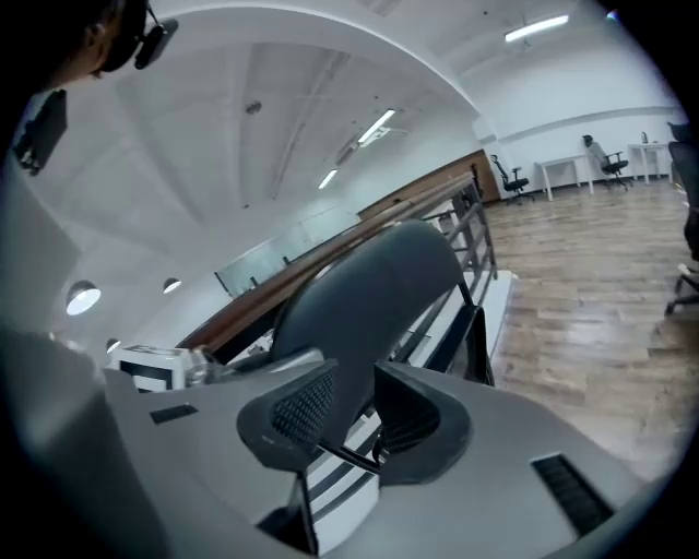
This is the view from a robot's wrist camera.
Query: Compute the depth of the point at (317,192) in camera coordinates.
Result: 6.55 m
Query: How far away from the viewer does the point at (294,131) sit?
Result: 2.63 m
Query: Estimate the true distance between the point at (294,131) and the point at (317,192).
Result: 3.99 m
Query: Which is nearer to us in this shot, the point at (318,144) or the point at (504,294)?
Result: the point at (504,294)
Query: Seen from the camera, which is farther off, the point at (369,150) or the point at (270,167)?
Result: the point at (369,150)
